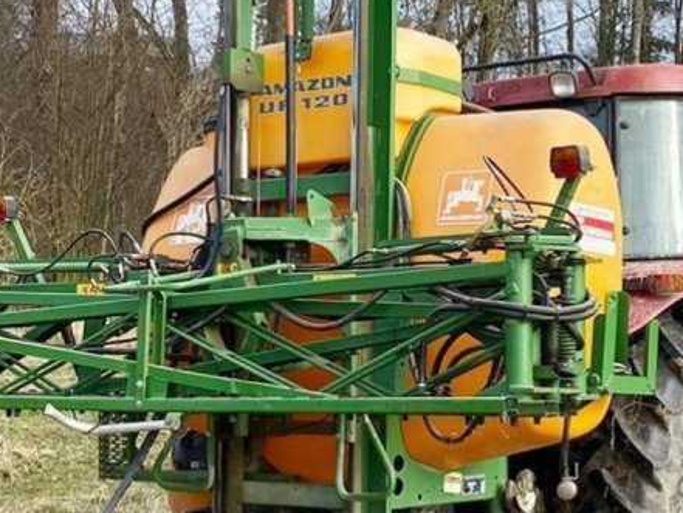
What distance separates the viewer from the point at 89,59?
16.3 metres

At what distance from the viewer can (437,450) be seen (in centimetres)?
352

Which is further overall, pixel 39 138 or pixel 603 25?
pixel 603 25

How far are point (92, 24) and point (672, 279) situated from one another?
13.7 metres

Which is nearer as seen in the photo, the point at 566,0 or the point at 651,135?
the point at 651,135

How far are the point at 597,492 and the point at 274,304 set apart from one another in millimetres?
1143

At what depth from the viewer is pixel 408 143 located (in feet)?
12.4

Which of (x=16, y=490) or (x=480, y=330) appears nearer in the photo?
(x=480, y=330)

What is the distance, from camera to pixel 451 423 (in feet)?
11.4

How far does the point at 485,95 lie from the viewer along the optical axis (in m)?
4.86

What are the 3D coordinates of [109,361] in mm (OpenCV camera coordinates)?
(-595, 270, 3323)

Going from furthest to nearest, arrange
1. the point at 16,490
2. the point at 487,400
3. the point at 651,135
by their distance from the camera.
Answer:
1. the point at 16,490
2. the point at 651,135
3. the point at 487,400

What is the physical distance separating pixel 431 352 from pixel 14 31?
13.8 metres

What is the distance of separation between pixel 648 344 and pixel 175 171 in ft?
5.87

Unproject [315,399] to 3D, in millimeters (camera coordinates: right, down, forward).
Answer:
(-63, 342, 3136)

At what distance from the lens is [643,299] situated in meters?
3.87

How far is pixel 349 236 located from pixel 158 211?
1.03 metres

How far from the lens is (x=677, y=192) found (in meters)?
4.61

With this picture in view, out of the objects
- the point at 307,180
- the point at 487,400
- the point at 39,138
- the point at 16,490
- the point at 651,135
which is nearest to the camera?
the point at 487,400

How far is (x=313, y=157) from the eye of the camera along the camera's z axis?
12.8 feet

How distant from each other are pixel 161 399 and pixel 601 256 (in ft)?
4.15

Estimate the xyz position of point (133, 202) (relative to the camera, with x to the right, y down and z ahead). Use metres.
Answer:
(-2.58, -0.67, 16.19)

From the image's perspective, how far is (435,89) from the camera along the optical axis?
3.90 m
